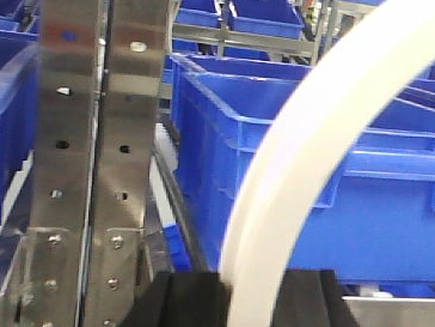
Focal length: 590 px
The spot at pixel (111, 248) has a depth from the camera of 59 centimetres.
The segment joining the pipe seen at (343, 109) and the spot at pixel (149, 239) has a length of 51 centimetres.
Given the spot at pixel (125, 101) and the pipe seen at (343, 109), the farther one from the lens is the spot at pixel (125, 101).
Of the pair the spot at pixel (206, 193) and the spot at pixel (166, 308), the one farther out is the spot at pixel (206, 193).
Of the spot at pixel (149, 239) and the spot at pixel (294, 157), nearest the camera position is the spot at pixel (294, 157).
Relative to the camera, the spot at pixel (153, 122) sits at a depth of 55 centimetres.
